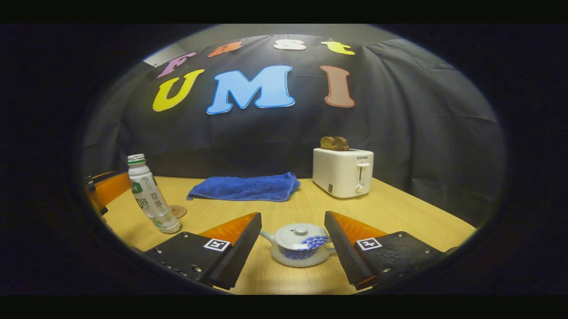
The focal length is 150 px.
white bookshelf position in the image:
not in frame
teapot pixel:
300,245
